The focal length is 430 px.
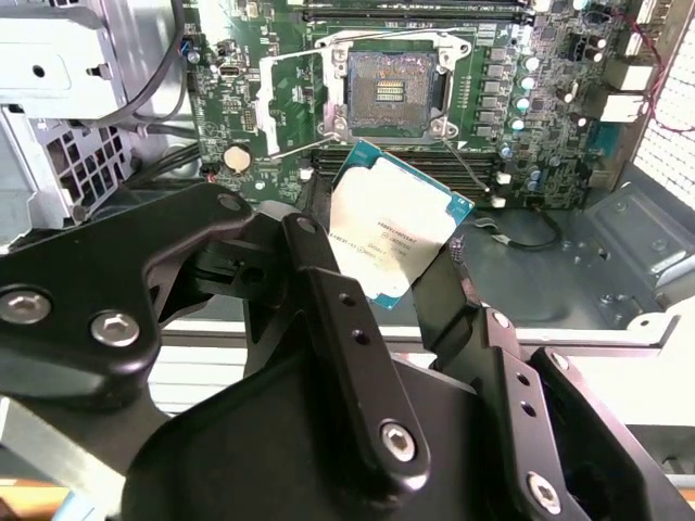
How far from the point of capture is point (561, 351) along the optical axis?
0.229 metres

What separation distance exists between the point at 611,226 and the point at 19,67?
1.152 ft

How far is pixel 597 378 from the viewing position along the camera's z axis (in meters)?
0.239

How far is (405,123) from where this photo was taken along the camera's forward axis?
30.9cm

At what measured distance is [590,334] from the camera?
22.5 centimetres

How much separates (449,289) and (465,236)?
0.651ft

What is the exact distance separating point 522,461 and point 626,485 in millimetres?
30

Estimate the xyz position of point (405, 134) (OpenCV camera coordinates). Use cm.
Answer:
(4.4, -9.1, 31.5)

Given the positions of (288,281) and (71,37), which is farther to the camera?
(71,37)

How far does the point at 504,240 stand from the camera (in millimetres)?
314

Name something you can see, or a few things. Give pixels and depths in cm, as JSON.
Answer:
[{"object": "cpu cover", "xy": [267, 88], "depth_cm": 29.8}]

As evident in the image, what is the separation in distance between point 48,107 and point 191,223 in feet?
0.667

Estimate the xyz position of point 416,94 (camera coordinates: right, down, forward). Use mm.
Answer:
(49, -114, 298)

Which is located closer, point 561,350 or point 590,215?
point 561,350

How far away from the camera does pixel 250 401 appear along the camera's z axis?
66 mm

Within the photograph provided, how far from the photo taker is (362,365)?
73mm

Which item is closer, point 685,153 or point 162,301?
point 162,301

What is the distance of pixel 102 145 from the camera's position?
30.9 cm
